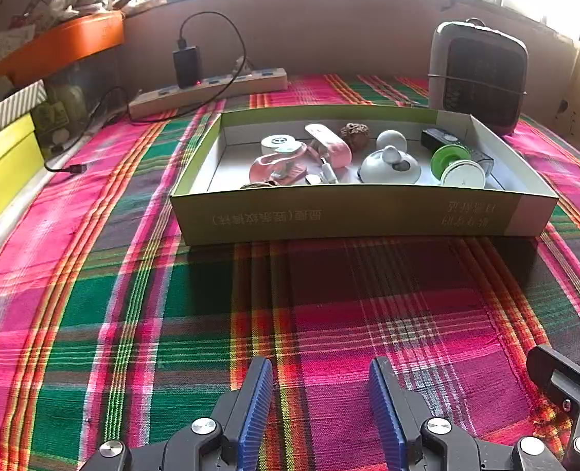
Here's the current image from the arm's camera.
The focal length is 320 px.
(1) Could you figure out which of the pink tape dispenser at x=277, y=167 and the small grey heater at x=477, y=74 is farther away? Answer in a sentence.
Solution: Of the pink tape dispenser at x=277, y=167 and the small grey heater at x=477, y=74, the more remote from the camera is the small grey heater.
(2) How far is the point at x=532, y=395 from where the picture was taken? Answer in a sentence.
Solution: The range from the camera to the point at x=532, y=395 is 9.7 cm.
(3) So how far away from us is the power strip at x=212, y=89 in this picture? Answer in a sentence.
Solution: The distance from the camera to the power strip at x=212, y=89 is 44.6 cm.
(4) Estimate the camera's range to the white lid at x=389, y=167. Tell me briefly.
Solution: The depth of the white lid at x=389, y=167 is 20.8 cm.
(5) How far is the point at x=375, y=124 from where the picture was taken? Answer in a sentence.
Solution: The distance between the lens and the point at x=375, y=124 is 27.5 cm.
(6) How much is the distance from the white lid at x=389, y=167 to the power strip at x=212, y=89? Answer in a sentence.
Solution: The actual distance between the white lid at x=389, y=167 and the power strip at x=212, y=89 is close to 35.2 cm.
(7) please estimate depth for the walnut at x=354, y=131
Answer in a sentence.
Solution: The image puts the walnut at x=354, y=131 at a depth of 24.8 cm.
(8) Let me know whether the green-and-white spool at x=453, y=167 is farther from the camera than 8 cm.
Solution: Yep.
